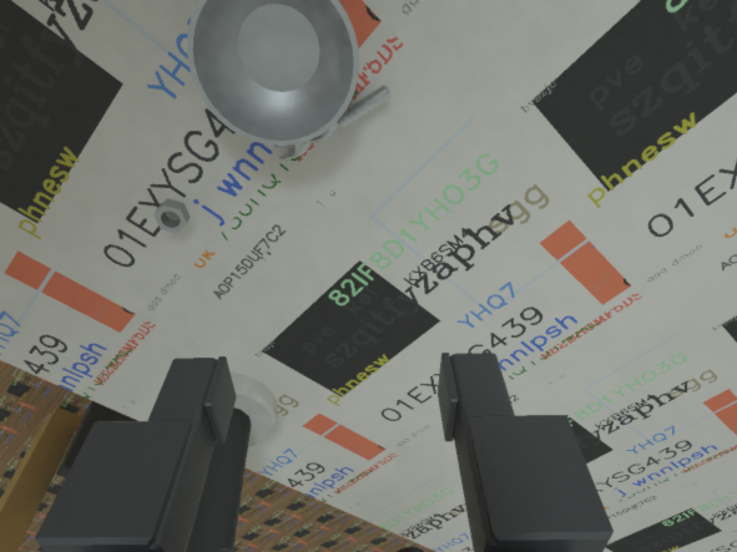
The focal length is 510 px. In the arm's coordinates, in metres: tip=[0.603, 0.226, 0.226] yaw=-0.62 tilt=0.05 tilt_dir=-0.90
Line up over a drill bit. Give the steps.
Drill bit: at (347, 120)
Spot straight below the gripper: (333, 125)
Offset right in the picture ≈ 0.009 m
Offset up in the picture ≈ 0.003 m
Picture right, in the arm's axes = (cos(yaw), sin(yaw)) = (cos(-0.62), sin(-0.62)) = (0.814, -0.581)
Picture up, in the arm's axes = (-sin(yaw), cos(yaw)) = (0.581, 0.814)
Move = offset right × picture right + offset up × picture up = 0.009 × (0.814, -0.581) + 0.003 × (0.581, 0.814) = (0.009, -0.003) m
Target = tip + move = (0.603, 0.226) + (0.009, -0.003) = (0.612, 0.223) m
Length of the move = √(0.009² + (-0.003)²) = 0.009 m
Already lined up (within 0.02 m)? 0.009 < 0.02, so yes
